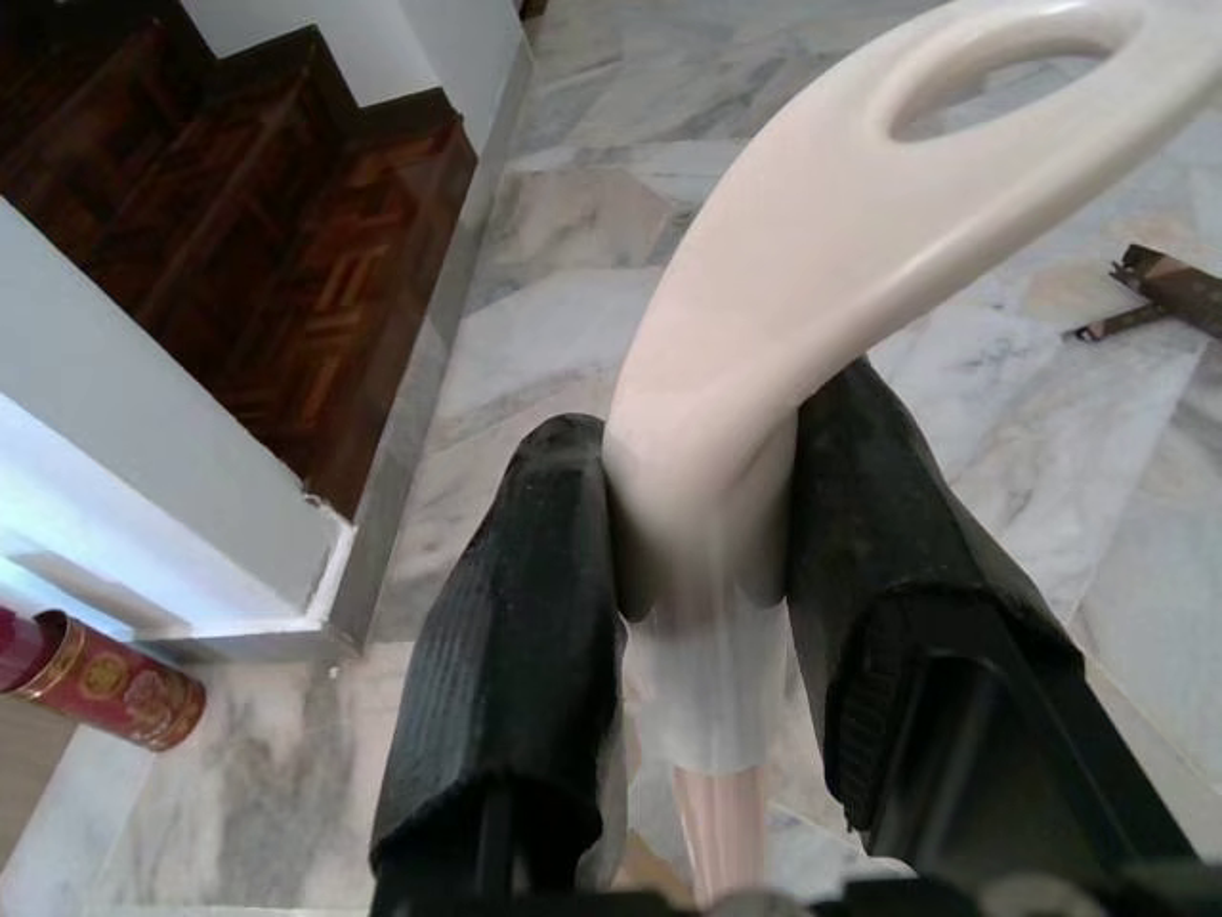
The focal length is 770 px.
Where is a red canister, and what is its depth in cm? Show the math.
Pixel: (65, 667)
Endpoints: (79, 720), (109, 639)
Size in the image = √((109 - 79)² + (720 - 639)²) = 86 px
Physical size ≈ 9.6 cm
Depth = focal length · physical size / size in the image = 770 · 9.6 / 86 = 86.0 cm
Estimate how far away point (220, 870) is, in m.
0.882
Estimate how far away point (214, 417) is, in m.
0.841
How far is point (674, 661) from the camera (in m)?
0.098
